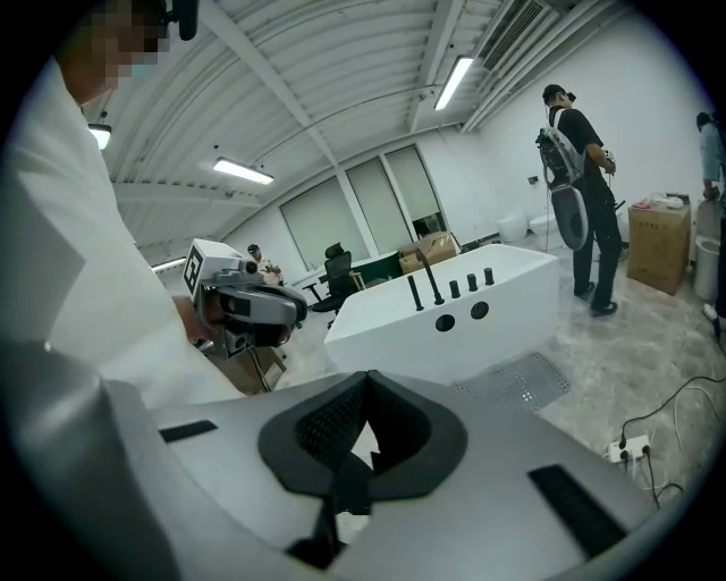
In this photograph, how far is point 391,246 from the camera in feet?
12.21

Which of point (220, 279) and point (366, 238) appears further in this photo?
point (366, 238)

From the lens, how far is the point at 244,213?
3453 mm

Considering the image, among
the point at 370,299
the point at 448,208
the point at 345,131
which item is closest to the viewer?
the point at 370,299

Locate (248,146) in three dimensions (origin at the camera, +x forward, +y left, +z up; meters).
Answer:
(1.742, 1.659, 2.033)

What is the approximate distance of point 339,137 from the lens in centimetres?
248.4

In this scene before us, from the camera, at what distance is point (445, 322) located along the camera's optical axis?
84.7 centimetres

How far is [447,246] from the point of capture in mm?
2187

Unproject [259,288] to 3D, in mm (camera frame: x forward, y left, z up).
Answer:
(212, 145, 1)

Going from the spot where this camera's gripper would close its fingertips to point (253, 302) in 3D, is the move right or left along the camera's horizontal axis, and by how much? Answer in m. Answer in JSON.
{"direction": "left", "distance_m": 0.109}

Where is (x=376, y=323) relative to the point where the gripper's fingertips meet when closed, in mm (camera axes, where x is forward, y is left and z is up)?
(822, -66, -138)

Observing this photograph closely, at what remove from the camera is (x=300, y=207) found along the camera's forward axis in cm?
358.4

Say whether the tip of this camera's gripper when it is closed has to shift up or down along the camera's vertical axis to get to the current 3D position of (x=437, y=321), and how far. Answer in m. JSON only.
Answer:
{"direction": "down", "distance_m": 0.117}

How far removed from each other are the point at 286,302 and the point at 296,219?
13.620 feet

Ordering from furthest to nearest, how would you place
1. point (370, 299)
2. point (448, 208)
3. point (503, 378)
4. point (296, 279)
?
point (296, 279) > point (448, 208) > point (370, 299) > point (503, 378)

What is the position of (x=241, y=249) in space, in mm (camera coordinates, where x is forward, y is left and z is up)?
(3836, 3229, 1046)

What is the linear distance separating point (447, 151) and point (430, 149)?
0.38m

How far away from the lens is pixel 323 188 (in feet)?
11.28

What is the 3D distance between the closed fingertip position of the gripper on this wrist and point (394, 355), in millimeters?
917

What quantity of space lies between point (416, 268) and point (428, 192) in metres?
2.23

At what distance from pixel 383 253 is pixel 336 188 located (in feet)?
5.87

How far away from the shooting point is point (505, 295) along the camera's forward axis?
75.9cm

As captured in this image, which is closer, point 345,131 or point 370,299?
point 370,299

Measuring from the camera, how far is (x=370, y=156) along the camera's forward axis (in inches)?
123.28

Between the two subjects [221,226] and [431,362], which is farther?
[221,226]

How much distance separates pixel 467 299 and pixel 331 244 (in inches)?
135.30

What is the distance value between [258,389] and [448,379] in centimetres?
172.8
